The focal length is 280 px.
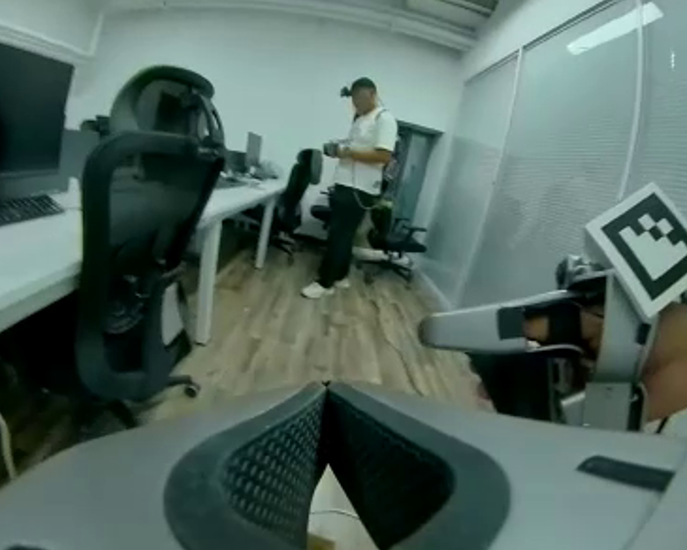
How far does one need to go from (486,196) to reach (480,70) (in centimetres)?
146.2

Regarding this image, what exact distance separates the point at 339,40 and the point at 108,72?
3005 mm

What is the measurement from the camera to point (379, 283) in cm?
287.0

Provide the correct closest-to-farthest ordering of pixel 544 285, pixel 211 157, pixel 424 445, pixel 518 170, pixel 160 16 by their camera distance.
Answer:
pixel 424 445 < pixel 211 157 < pixel 544 285 < pixel 518 170 < pixel 160 16

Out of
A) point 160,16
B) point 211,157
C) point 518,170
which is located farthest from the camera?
point 160,16

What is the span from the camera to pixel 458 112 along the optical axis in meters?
2.906

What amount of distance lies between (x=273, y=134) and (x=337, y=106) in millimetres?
824

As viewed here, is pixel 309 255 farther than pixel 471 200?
Yes

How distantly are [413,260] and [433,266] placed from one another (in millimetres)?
451

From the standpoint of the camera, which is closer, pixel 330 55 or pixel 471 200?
pixel 471 200

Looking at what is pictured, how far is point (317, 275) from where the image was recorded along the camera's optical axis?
266.6cm

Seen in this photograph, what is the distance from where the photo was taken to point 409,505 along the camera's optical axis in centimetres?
7.1

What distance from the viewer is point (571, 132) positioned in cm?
131.7

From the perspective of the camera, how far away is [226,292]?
196.8 cm

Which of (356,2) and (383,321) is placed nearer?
(383,321)

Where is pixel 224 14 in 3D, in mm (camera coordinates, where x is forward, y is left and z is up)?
(2411, 1377, 3112)

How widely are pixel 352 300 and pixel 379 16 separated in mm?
3119

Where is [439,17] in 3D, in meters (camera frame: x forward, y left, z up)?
(2.472, -1.183, 2.928)

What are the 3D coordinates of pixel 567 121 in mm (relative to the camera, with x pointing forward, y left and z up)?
(1338, -1372, 882)

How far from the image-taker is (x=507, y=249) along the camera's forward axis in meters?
1.882

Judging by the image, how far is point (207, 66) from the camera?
261.0cm

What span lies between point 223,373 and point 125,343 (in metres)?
0.726

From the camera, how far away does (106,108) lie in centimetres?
253.2
